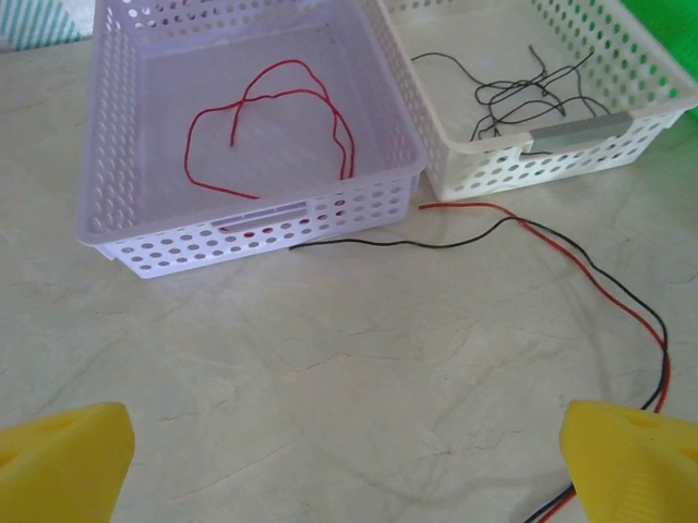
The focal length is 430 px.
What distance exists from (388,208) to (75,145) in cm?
34.5

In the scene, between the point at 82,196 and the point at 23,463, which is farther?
the point at 82,196

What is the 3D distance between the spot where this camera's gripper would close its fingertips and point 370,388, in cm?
22.9

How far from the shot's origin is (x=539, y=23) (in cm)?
48.9

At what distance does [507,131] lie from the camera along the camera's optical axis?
423 millimetres

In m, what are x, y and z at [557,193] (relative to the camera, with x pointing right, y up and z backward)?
(0.196, 0.063, -0.387)

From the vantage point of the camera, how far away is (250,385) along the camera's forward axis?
319 millimetres

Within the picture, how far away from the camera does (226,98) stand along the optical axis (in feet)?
1.536

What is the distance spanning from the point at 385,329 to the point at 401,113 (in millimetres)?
168

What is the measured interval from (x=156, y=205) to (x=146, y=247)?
103 millimetres

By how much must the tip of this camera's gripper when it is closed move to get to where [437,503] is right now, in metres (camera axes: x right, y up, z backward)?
(0.061, -0.121, -0.183)

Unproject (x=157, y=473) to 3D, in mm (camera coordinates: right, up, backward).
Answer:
(-128, -146, -293)

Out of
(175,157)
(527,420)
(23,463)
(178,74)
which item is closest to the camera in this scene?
(23,463)

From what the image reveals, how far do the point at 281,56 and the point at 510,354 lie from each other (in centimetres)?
40.9

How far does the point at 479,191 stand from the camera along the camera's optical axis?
1.238ft

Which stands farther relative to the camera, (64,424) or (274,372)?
(274,372)

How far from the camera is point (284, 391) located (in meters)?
0.316

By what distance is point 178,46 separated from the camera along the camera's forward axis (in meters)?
0.507

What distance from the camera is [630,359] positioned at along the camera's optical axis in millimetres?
313

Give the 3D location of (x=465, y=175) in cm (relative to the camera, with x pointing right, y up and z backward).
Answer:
(10.0, 7.1, -34.8)

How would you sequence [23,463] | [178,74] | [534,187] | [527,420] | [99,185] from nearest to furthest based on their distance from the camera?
1. [23,463]
2. [527,420]
3. [99,185]
4. [534,187]
5. [178,74]

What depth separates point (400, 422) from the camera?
0.988 ft

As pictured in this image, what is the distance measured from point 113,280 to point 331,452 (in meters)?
0.234

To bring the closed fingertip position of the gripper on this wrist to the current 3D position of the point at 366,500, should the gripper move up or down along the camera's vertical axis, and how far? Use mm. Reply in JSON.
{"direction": "down", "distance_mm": 121}

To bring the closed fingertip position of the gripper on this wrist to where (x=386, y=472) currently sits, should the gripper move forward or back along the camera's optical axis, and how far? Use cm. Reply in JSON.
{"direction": "forward", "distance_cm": 19.3}

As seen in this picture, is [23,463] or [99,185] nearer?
[23,463]

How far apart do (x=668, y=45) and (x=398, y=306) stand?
1.169ft
